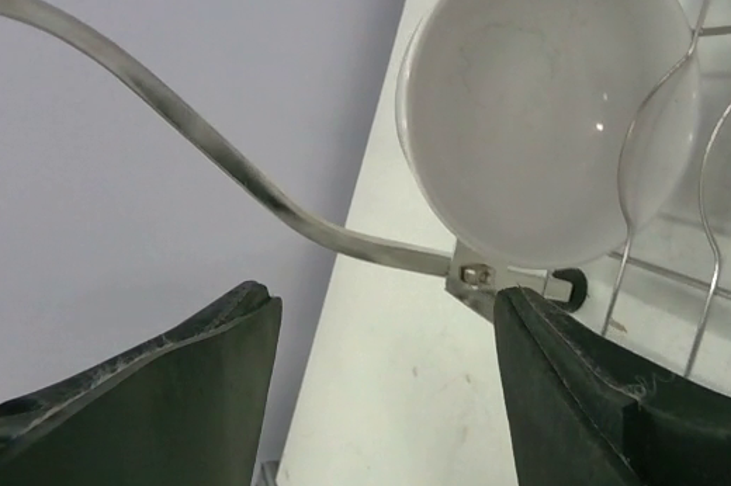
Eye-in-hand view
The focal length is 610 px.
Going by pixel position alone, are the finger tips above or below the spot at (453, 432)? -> above
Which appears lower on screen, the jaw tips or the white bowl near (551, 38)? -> the jaw tips
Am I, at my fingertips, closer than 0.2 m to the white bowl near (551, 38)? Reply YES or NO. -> YES
